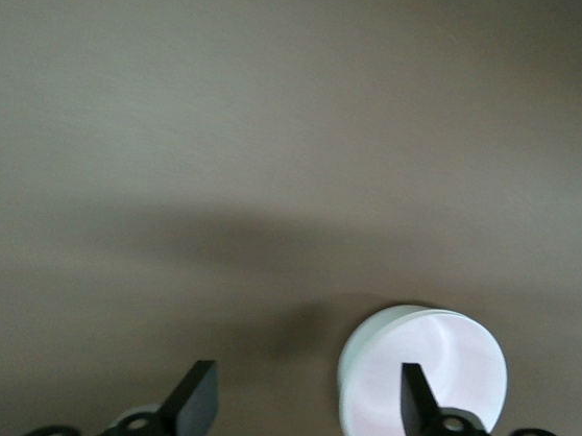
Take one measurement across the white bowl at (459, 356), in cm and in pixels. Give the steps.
Physical span ≈ 12.4 cm
Opposite edges: (340, 408), (498, 346)
Apparent span = sqrt((498 - 340)^2 + (408 - 346)^2) = 170 px
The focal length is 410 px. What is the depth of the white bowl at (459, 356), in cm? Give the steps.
Distance from the camera = focal length * physical span / apparent span = 410 * 12.4 / 170 = 29.9 cm
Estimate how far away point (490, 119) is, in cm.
30.6
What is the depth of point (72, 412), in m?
0.258
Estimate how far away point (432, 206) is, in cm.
30.4
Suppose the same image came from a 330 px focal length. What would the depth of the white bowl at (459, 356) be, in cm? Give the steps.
Distance from the camera = focal length * physical span / apparent span = 330 * 12.4 / 170 = 24.1 cm
